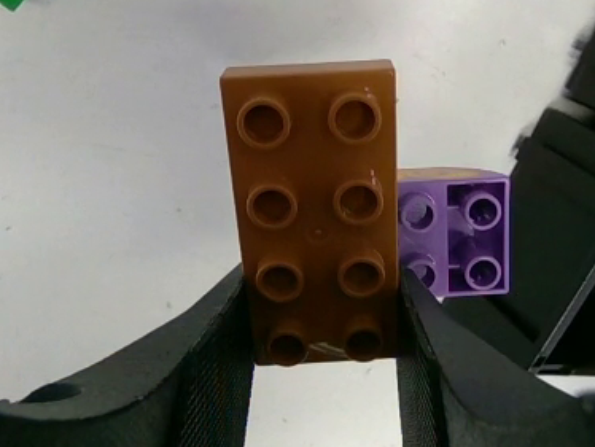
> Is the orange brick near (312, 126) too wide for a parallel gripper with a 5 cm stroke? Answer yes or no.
no
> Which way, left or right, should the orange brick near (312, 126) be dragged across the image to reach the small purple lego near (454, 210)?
right
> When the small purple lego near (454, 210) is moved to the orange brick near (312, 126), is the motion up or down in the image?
up
